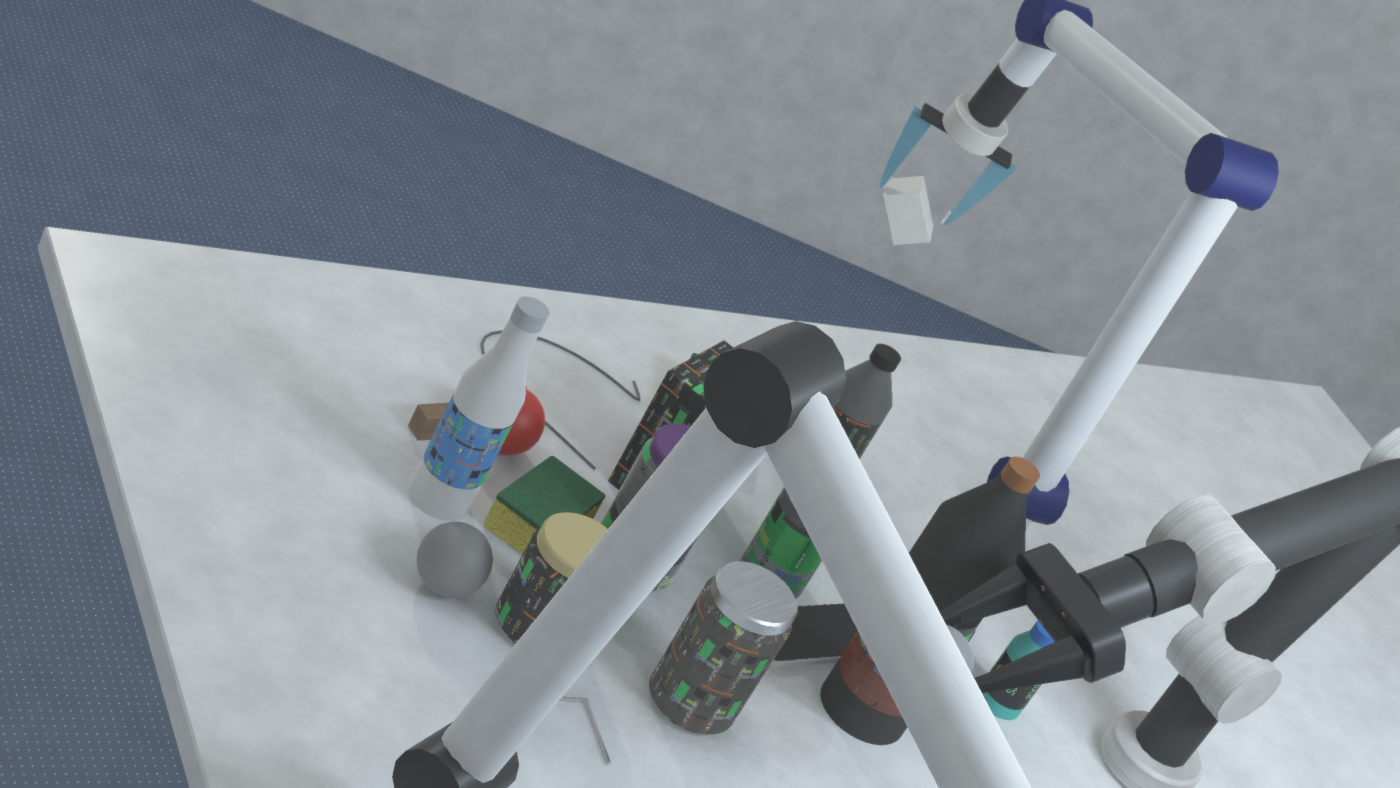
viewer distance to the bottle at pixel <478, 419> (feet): 7
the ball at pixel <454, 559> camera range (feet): 7
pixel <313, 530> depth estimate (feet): 7
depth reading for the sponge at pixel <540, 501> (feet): 7
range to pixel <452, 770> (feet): 5
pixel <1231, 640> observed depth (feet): 7
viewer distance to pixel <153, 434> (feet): 7
